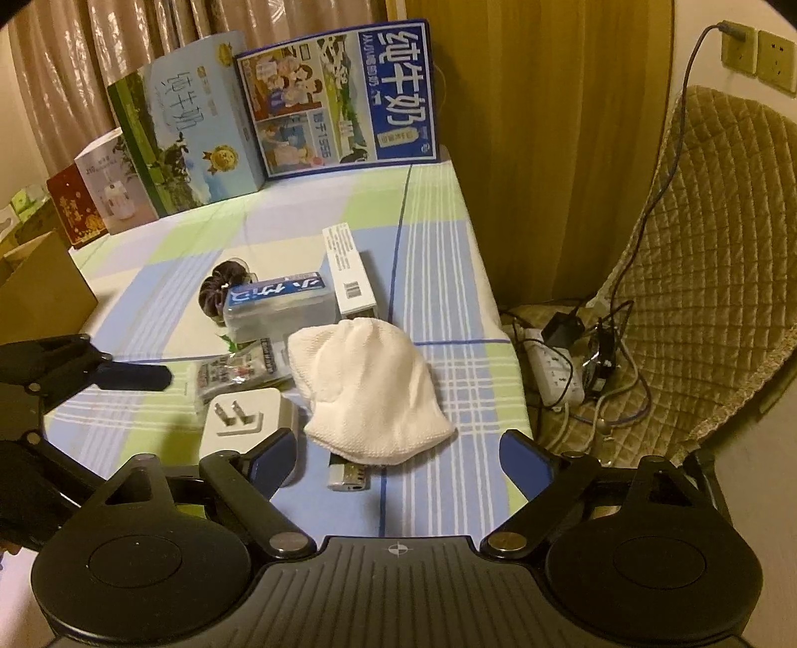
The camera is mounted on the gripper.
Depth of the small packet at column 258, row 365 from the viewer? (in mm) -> 266 mm
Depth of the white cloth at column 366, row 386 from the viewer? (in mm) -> 214 mm
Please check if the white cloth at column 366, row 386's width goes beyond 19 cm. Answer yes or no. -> no
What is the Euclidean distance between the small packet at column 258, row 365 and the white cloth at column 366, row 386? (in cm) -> 10.1 cm
